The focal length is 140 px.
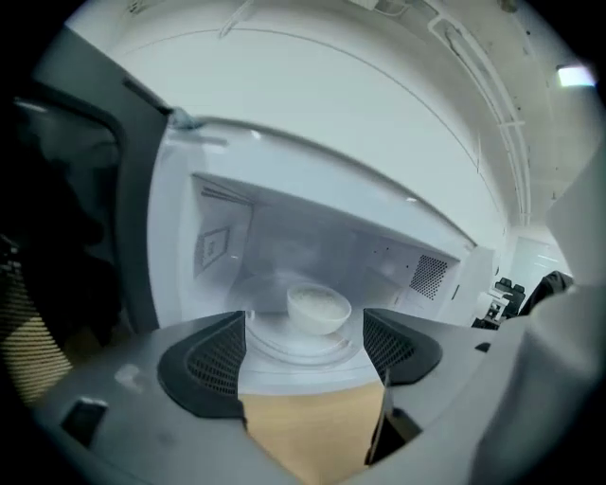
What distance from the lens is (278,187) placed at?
0.210ft

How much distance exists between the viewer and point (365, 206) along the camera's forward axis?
3.01 inches

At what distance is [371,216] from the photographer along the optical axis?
7.9 cm

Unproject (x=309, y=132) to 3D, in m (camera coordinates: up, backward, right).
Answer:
(0.054, -0.059, 0.002)

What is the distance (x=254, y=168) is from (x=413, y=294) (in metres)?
0.261

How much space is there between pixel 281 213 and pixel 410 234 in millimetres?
256

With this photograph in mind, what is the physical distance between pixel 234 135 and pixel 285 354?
0.677 feet

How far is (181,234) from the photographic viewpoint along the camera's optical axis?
0.063m

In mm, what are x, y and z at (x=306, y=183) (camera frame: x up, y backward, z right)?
(28, -66, 1)

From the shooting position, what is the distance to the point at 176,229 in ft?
0.194

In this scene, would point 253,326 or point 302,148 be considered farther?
point 253,326

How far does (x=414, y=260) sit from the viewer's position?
0.663 feet

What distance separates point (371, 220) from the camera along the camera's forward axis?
3.15 inches

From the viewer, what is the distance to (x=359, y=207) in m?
0.076

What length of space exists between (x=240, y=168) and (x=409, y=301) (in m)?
0.270

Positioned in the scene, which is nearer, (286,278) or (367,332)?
(367,332)

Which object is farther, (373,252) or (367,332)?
(373,252)

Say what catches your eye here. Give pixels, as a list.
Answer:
- glass turntable (283, 346)
- small round white bowl (320, 310)
